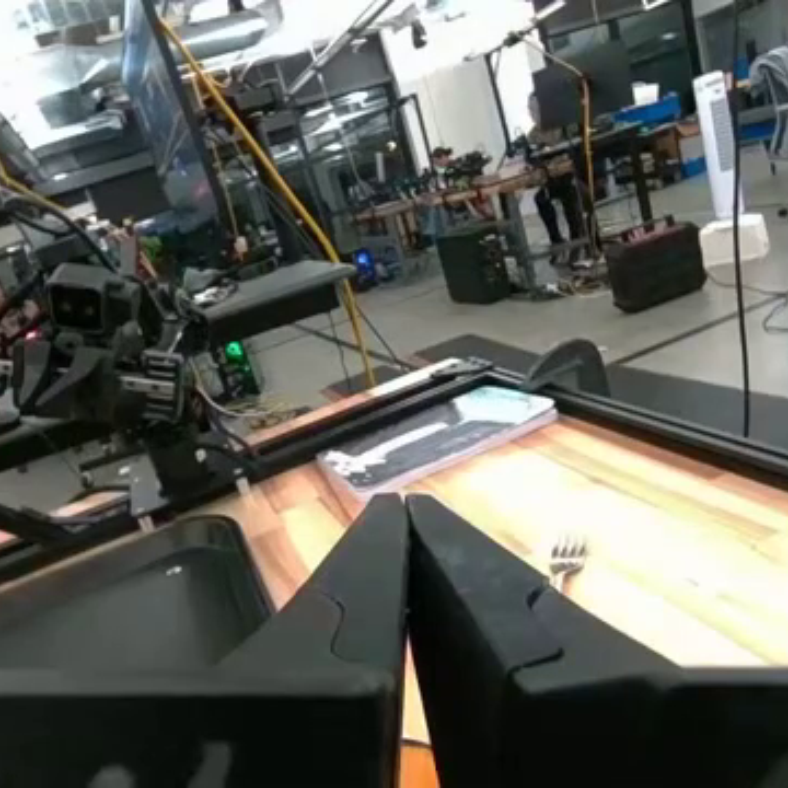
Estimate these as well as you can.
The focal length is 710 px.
Q: Looking through the gripper camera, what's the vertical distance between the gripper's aim line and the fork?
A: In the wrist view, the vertical jog that puts the tool tip in line with the fork is 20.6 cm down.
Q: What lateral correction lines the TCP up with the fork?
A: To be in line with the fork, the fingertips should slide 14.2 cm right.
Q: Is the fork still farther away than 60 cm along the line the tool tip is pointing?
A: No.
